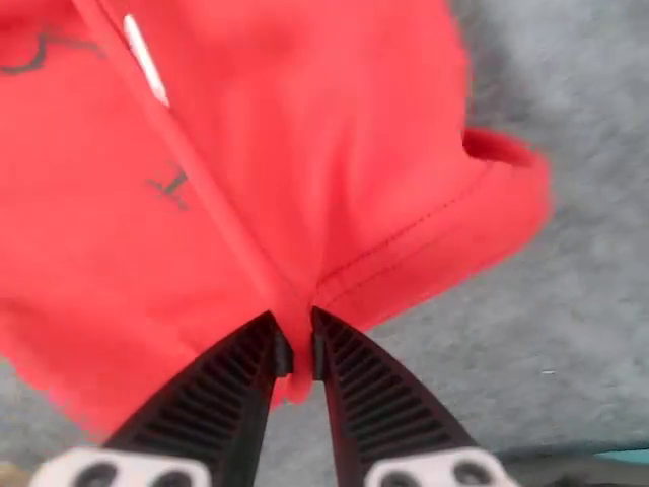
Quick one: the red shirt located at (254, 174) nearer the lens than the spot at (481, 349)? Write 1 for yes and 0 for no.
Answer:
1
